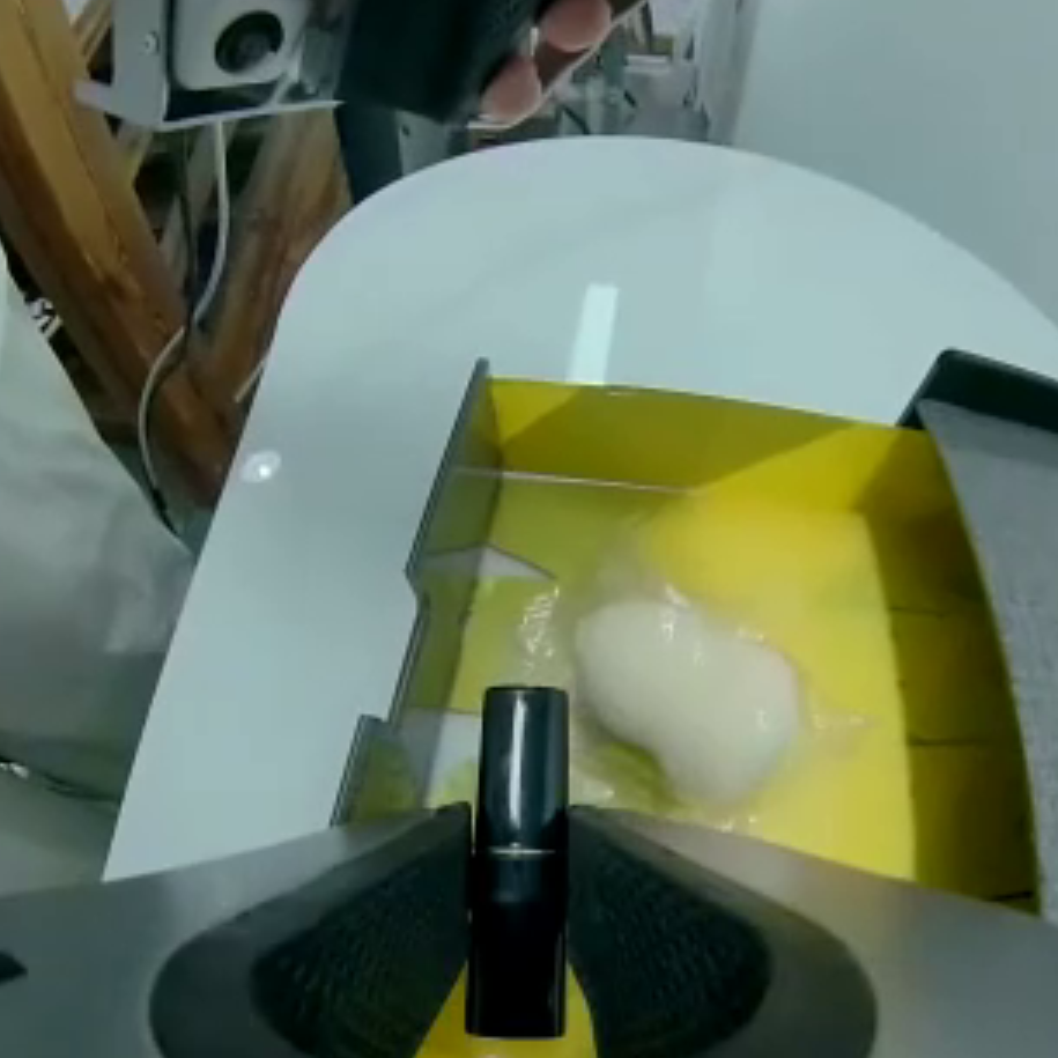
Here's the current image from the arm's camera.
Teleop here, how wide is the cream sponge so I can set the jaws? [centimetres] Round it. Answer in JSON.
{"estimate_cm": 4}
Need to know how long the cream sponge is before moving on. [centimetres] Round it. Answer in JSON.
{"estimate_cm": 6}
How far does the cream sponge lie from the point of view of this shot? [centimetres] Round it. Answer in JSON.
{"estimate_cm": 11}
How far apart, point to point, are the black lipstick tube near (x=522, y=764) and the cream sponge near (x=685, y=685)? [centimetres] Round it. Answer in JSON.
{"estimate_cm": 4}
